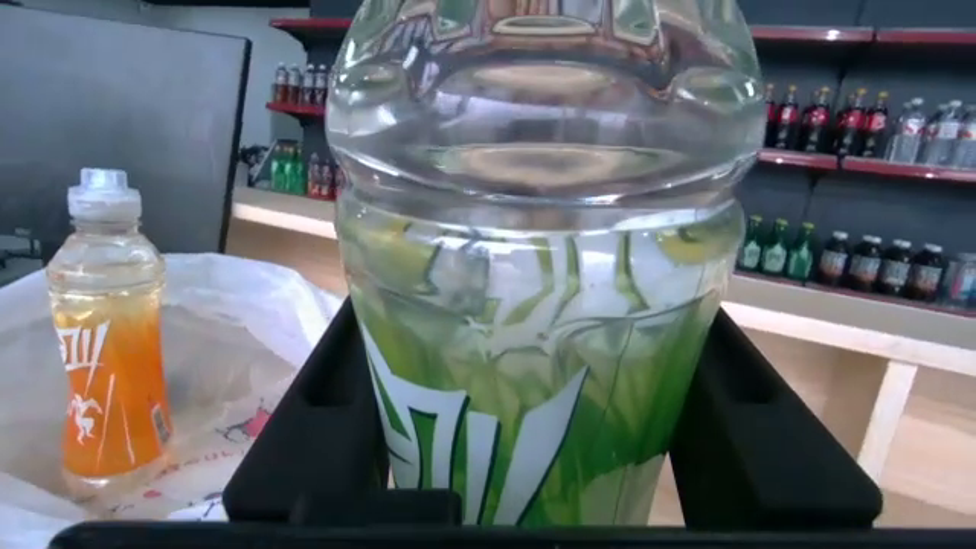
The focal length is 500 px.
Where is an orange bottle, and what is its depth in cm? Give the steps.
Position in the image: (105, 351)
Edges: (96, 168), (124, 479)
Apparent size = sqrt((124 - 96)**2 + (479 - 168)**2) = 312 px
Real size ~ 22.9 cm
Depth = focal length * real size / apparent size = 500 * 22.9 / 312 = 36.7 cm
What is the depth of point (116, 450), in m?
0.367
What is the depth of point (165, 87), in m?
0.629
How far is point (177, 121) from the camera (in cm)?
62.8
